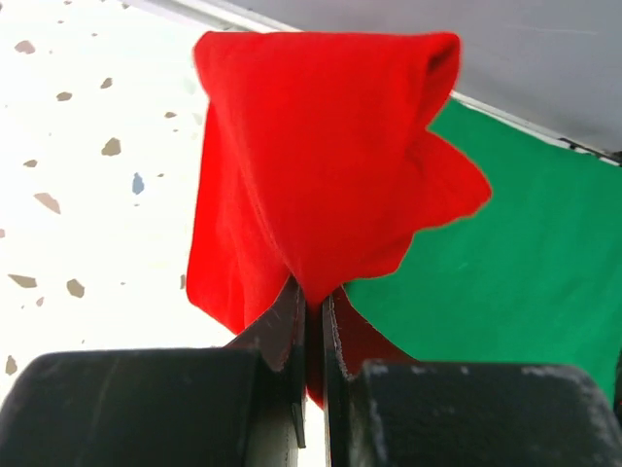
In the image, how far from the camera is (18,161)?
334 mm

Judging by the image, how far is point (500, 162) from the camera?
0.997ft

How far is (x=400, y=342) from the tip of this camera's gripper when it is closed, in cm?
17.1

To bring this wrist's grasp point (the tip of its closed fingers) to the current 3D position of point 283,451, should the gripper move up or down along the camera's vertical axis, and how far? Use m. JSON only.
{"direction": "down", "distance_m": 0.019}

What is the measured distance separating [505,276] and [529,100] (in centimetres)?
17.7

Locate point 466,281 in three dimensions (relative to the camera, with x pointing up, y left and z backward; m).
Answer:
(-0.033, -0.118, -0.304)

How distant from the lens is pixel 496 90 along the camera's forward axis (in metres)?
0.357

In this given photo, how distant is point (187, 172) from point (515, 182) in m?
0.282

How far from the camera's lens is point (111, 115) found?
33.8 cm

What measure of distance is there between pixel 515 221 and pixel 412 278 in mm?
97

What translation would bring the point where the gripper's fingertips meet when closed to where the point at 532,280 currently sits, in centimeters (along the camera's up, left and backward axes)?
(-1.5, -17.3, -15.7)

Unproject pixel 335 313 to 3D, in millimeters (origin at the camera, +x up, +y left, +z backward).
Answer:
(-20, -5, -102)

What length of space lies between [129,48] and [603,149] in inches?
19.20

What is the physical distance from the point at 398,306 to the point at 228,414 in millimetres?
277

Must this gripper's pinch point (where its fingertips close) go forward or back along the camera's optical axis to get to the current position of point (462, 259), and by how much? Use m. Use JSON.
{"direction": "forward", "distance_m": 0.155}

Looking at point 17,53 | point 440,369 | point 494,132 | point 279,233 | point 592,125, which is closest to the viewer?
point 440,369

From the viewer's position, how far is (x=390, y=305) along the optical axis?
0.297m

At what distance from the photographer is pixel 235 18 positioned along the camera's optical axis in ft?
1.135

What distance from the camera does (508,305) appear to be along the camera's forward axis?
0.304m

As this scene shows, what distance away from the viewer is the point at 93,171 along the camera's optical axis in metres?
0.340

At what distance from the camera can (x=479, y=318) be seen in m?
0.302

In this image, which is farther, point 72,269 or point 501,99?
point 501,99

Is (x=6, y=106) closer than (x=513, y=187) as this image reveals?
No

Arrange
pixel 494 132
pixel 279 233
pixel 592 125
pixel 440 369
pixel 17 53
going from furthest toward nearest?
pixel 592 125 > pixel 17 53 > pixel 494 132 > pixel 279 233 > pixel 440 369

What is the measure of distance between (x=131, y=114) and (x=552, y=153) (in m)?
0.363

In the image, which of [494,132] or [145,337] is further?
[145,337]

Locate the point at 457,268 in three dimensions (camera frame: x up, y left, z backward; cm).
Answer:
(-2.3, -11.0, -30.4)
